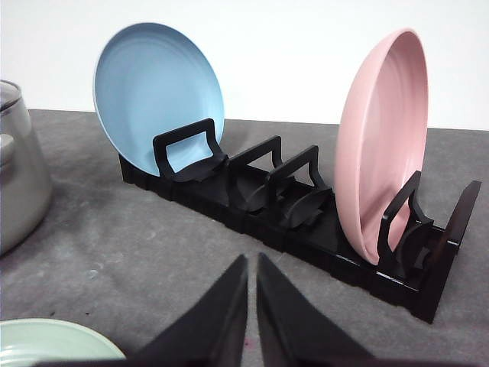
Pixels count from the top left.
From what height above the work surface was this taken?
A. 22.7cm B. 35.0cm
A

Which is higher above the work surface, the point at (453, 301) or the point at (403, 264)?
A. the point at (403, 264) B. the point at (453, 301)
A

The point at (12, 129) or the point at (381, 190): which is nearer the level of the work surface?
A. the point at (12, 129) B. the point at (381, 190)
B

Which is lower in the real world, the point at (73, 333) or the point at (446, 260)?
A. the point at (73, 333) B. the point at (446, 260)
A

